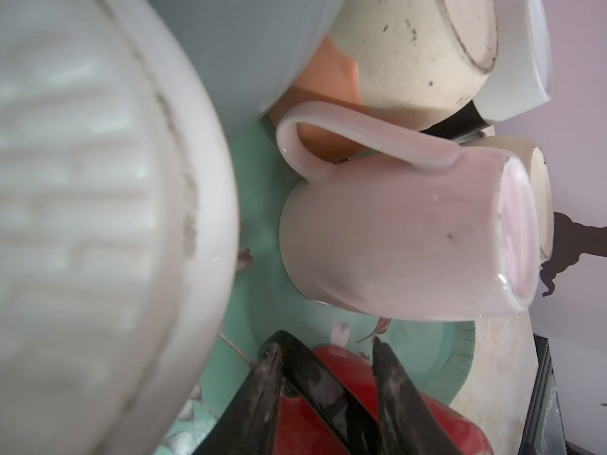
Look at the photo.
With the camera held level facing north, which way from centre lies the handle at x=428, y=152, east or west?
east
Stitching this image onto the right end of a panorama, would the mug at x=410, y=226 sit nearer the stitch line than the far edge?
no
